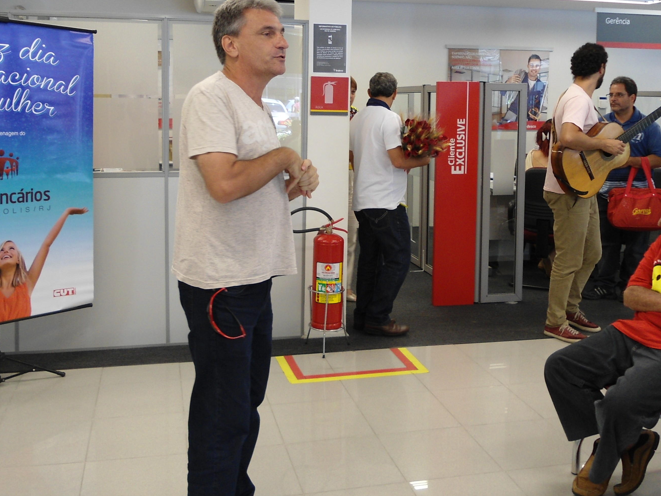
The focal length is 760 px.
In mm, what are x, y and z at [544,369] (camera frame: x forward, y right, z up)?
(3277, 923, -524)

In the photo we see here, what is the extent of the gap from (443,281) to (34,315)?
300 cm

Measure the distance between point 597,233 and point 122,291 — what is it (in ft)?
9.78

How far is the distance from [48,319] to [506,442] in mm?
2757

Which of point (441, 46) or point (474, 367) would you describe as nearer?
point (474, 367)

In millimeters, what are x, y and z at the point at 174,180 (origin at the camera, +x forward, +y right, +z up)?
(4588, -934, 406)

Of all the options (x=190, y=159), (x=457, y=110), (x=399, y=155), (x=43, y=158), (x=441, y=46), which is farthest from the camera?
(x=441, y=46)

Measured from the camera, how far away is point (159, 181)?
4.59 metres

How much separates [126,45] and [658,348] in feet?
10.9

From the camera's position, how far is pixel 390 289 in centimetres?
495

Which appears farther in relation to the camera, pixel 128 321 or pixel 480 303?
pixel 480 303

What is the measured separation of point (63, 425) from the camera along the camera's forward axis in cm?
350

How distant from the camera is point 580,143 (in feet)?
14.6

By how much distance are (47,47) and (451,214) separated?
3.09 m

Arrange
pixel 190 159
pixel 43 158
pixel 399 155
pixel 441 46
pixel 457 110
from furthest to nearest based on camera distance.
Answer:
pixel 441 46 → pixel 457 110 → pixel 399 155 → pixel 43 158 → pixel 190 159

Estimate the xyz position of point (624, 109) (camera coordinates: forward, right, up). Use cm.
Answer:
(580, 224, 105)

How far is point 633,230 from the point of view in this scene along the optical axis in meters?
6.10

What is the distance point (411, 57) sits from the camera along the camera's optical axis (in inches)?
386

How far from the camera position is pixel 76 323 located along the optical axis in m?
4.60

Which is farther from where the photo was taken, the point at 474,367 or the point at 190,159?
the point at 474,367

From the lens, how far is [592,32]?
10368mm

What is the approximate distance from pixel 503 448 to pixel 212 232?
1.86 metres

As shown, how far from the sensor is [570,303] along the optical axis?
513cm
